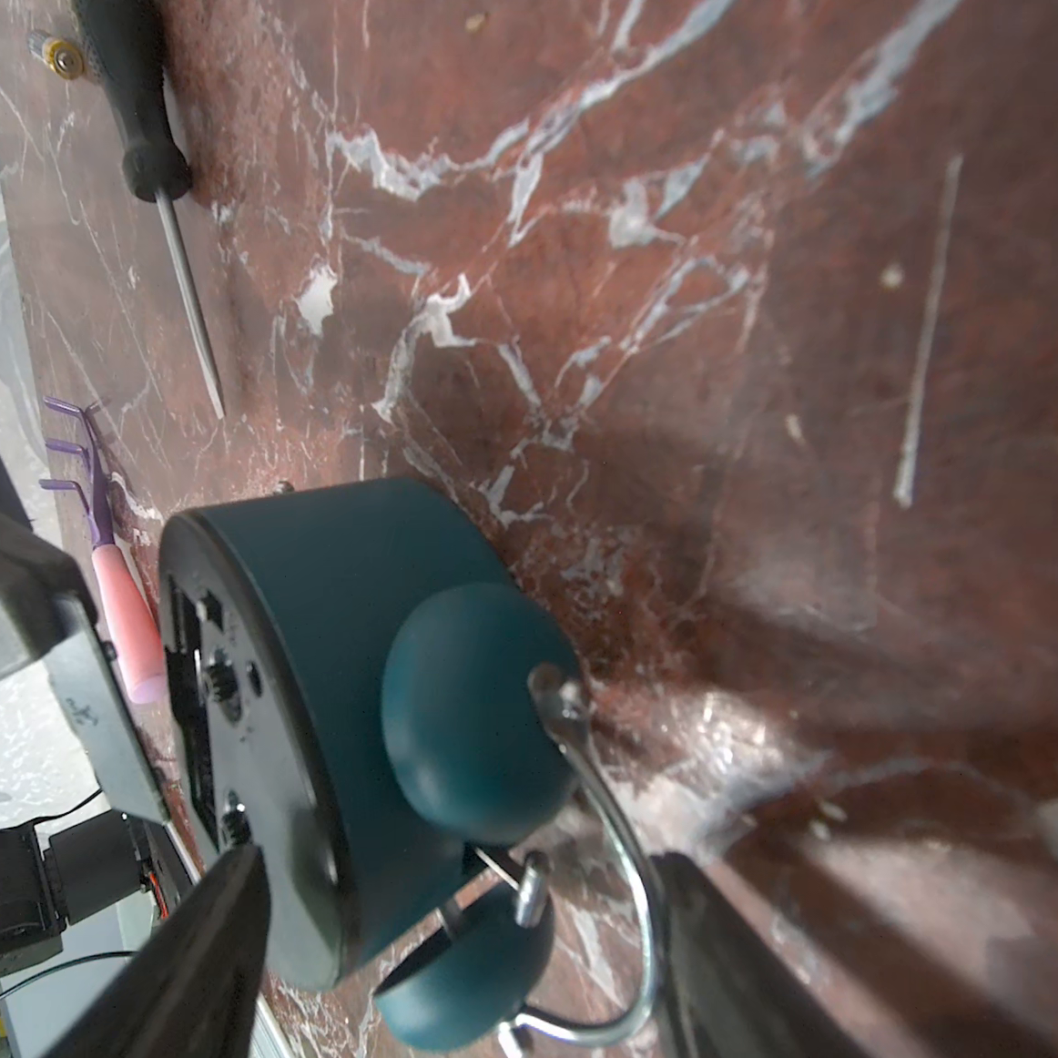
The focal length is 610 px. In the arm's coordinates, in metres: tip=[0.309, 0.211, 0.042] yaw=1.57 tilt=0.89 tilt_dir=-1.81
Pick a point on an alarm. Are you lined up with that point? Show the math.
Alarm: pixel (351, 580)
Where the gripper would land if it went straight down: (452, 875)
Offset right in the image ≈ -0.027 m
Offset up in the image ≈ 0.037 m
Image right, in the arm's axes = (cos(yaw), sin(yaw)) = (cos(1.57), sin(1.57)) = (0.001, 1.000)
Image up, in the arm's axes = (-sin(yaw), cos(yaw)) = (-1.000, 0.001)
Move = offset right * image right + offset up * image up = -0.027 * (0.001, 1.000) + 0.037 * (-1.000, 0.001) = (-0.037, -0.027) m
New position = tip + move = (0.309, 0.211) + (-0.037, -0.027) = (0.272, 0.184) m
Distance to move = sqrt((-0.037)^2 + (-0.027)^2) = 0.046 m
Lined up (within 0.02 m)? 0.046 >= 0.02, so no
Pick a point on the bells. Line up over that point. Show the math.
Bells: pixel (474, 712)
Where the gripper would land if it went straight down: (452, 875)
Offset right in the image ≈ 0.005 m
Offset up in the image ≈ 0.029 m
Image right, in the arm's axes = (cos(yaw), sin(yaw)) = (cos(1.57), sin(1.57)) = (0.001, 1.000)
Image up, in the arm's axes = (-sin(yaw), cos(yaw)) = (-1.000, 0.001)
Move = offset right * image right + offset up * image up = 0.005 * (0.001, 1.000) + 0.029 * (-1.000, 0.001) = (-0.029, 0.005) m
New position = tip + move = (0.309, 0.211) + (-0.029, 0.005) = (0.280, 0.216) m
Distance to move = sqrt((-0.029)^2 + 0.005^2) = 0.029 m
Lined up before moving (within 0.02 m)? 0.029 >= 0.02, so no
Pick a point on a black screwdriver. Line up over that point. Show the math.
Black screwdriver: pixel (148, 145)
Where the gripper would land if it went straight down: (452, 875)
Offset right in the image ≈ -0.180 m
Offset up in the image ≈ 0.131 m
Image right, in the arm's axes = (cos(yaw), sin(yaw)) = (cos(1.57), sin(1.57)) = (0.001, 1.000)
Image up, in the arm's axes = (-sin(yaw), cos(yaw)) = (-1.000, 0.001)
Move = offset right * image right + offset up * image up = -0.180 * (0.001, 1.000) + 0.131 * (-1.000, 0.001) = (-0.131, -0.180) m
New position = tip + move = (0.309, 0.211) + (-0.131, -0.180) = (0.178, 0.031) m
Distance to move = sqrt((-0.131)^2 + (-0.180)^2) = 0.223 m
Lined up before moving (within 0.02 m)? 0.223 >= 0.02, so no
